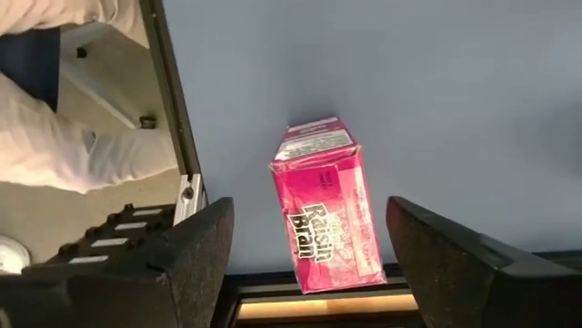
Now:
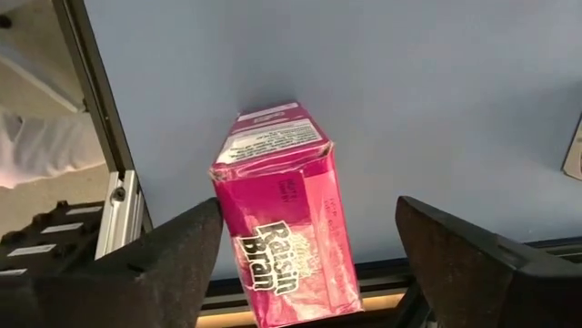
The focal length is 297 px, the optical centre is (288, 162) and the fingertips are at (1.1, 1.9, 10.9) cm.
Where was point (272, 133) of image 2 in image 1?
[315, 140]
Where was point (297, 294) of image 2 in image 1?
[332, 263]
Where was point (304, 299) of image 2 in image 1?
[337, 267]
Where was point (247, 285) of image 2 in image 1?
[294, 253]
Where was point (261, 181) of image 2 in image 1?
[307, 173]
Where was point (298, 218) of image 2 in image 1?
[333, 201]
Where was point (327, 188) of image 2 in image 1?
[355, 179]
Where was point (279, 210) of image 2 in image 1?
[319, 195]
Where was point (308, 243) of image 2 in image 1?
[341, 222]
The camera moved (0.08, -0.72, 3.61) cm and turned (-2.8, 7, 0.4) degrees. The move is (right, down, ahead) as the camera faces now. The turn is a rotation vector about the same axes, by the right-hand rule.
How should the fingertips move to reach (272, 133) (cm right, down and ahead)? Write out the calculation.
In image 1: (315, 140)
Lens distortion: small
With the camera's turn undone = (315, 140) rotated by (2.8, -7, -0.4) degrees = (278, 125)
Disparity in y = 125 − 133 = -8 px, too small to triangulate
Depth ≈ 11.4 cm
Right of the camera = (x − centre x) × depth / focal length = (272 − 288) × 11.4 / 297 = -0.6 cm
Down from the camera = (y − centre y) × depth / focal length = (133 − 162) × 11.4 / 297 = -1.1 cm
From the fingertips = (right, down, depth) − fingertips = (-0.6, -1.1, 11.4) − (1.1, 1.9, 10.9) = (-1.7, -3.0, 0.5) cm
If I closed now, would that point be between the fingertips? no
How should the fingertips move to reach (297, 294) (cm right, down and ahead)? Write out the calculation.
In image 1: (332, 263)
Lens distortion: small
With the camera's turn undone = (332, 263) rotated by (2.8, -7, -0.4) degrees = (296, 246)
Disparity in y = 246 − 294 = -48 px
Pixels from centre = 246 − 162 = 84 px
Depth = (focal length × move down − pixels from centre × move ahead) / disparity = (297 × (-0.72) − 84 × 3.61) / (-48) = (-213.84 − 303.24) / (-48) = -517.08 / (-48) = 10.8 cm
Right of the camera = (x − centre x) × depth / focal length = (297 − 288) × 10.8 / 297 = 0.3 cm
Down from the camera = (y − centre y) × depth / focal length = (294 − 162) × 10.8 / 297 = 4.8 cm
From the fingertips = (right, down, depth) − fingertips = (0.3, 4.8, 10.8) − (1.1, 1.9, 10.9) = (-0.8, 2.9, -0.1) cm
If I closed now, would that point be between the fingertips? no
